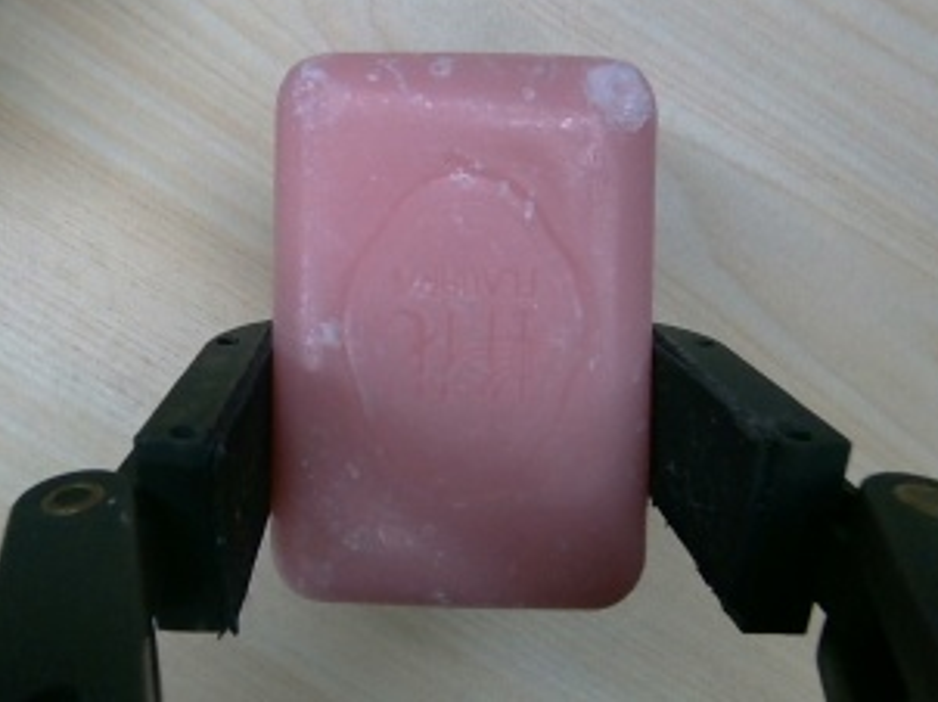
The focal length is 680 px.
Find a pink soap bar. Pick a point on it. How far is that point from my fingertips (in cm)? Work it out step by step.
Where the fingertips would meet: at (452, 368), depth ≈ 11.2 cm
Pink soap bar: at (461, 315), depth ≈ 8.5 cm
Forward = object depth - fingertip depth = 8.5 - 11.2 = -2.7 cm
Right of the fingertips ≈ -0.1 cm
Down from the fingertips ≈ -0.8 cm
Total distance = √(forward² + right² + down²) = √((-2.7)² + (-0.1)² + (-0.8)²) = 2.8 cm
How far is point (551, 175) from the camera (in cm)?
8.4
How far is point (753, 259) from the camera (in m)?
0.15
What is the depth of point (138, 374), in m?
0.15
